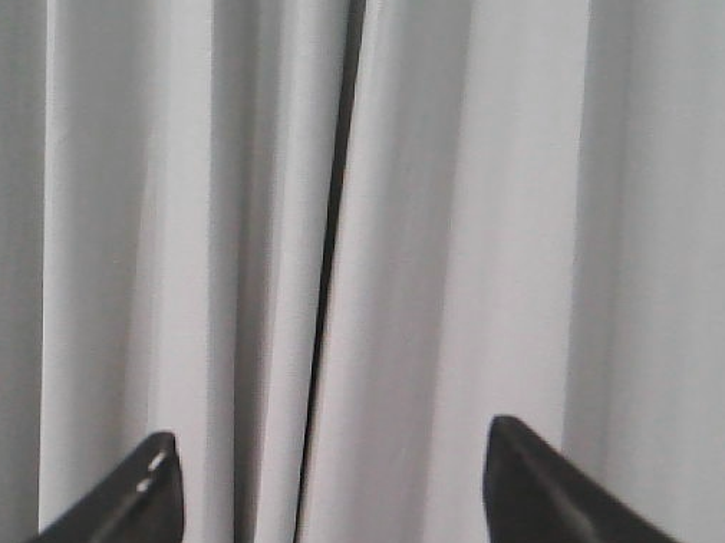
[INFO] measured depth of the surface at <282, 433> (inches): 25
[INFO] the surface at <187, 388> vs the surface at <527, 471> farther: surface at <187, 388>
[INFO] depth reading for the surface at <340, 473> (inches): 25
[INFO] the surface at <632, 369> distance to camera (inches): 26
